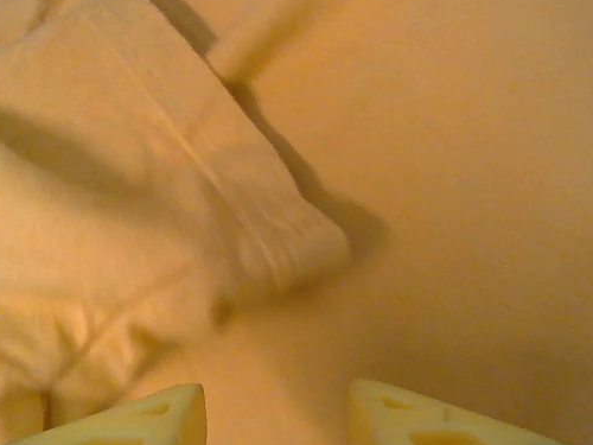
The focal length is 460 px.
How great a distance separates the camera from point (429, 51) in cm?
13.8

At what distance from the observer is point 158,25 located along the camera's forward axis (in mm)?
149

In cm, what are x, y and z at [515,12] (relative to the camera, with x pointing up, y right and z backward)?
(6.0, 6.2, -13.5)

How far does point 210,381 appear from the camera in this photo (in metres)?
0.132

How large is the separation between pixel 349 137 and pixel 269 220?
3.6 cm

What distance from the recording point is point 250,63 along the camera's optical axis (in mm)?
147

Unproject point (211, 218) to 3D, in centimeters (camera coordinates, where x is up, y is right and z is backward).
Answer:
(0.1, -2.3, -12.6)

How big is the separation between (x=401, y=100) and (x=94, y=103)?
0.322 ft

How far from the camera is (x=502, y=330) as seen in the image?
0.118m

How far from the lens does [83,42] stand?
153 mm

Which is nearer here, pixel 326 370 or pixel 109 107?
pixel 326 370

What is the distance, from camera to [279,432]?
0.126 meters

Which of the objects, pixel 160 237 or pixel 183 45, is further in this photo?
pixel 183 45

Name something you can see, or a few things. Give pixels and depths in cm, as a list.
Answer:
- cloth (460, 122): 13.1 cm

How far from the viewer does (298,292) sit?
0.131 m

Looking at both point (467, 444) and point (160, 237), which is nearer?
point (467, 444)

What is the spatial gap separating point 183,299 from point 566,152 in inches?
4.17

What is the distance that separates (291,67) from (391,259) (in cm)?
6.7
